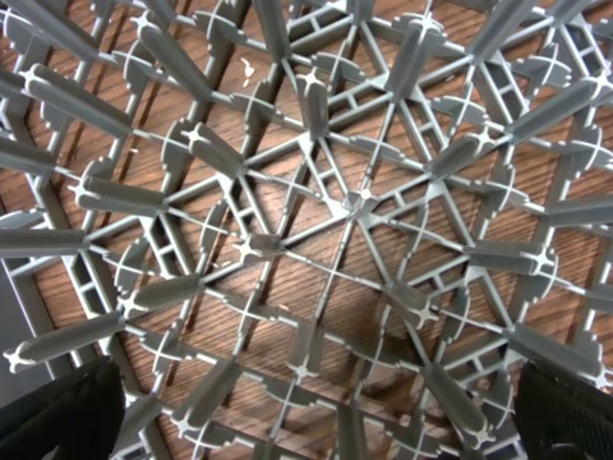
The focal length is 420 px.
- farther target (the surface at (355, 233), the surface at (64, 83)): The surface at (355, 233).
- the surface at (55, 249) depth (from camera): 0.222 m.
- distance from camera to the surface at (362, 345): 0.234 m.
